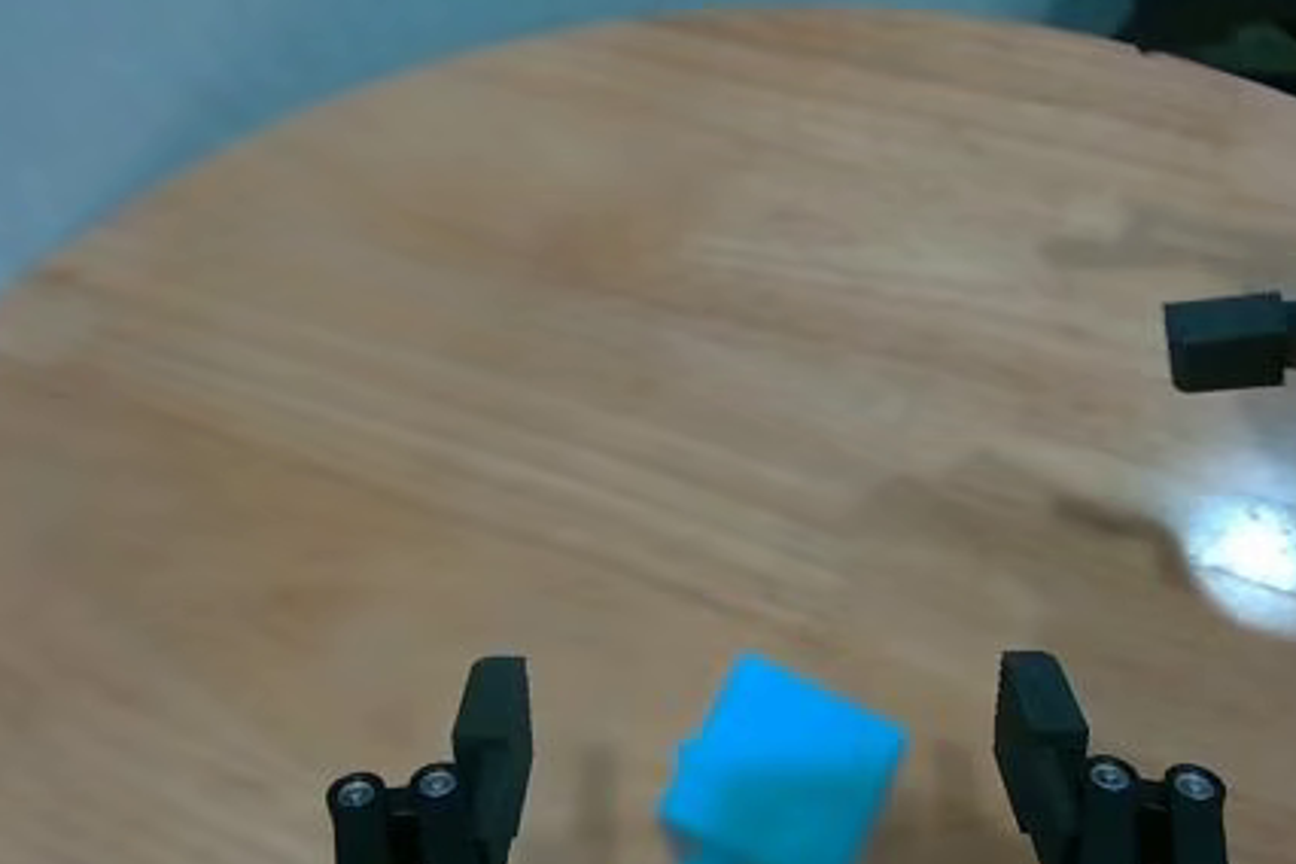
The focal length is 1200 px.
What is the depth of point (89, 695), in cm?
29.5
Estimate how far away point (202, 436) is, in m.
0.337
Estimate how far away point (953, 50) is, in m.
0.399
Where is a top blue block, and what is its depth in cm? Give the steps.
Location: (786, 771)
Opposite edges: (673, 766), (870, 829)
Size in the image = √((870 - 673)² + (829 - 766)²) = 207 px
True size ≈ 3.1 cm
Distance = focal length × true size / size in the image = 1200 × 3.1 / 207 = 18.0 cm
